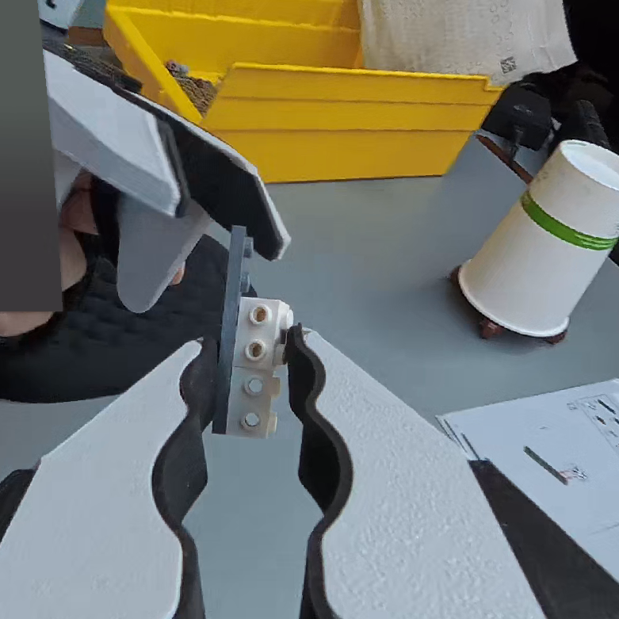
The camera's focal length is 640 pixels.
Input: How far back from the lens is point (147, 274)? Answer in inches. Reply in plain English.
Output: The range from the camera to point (147, 274) is 7.9 inches.
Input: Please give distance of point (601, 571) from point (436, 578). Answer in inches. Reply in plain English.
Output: Point (601, 571) and point (436, 578) are 0.8 inches apart.
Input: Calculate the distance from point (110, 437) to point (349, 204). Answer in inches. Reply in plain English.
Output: The Euclidean distance from point (110, 437) to point (349, 204) measures 19.1 inches.
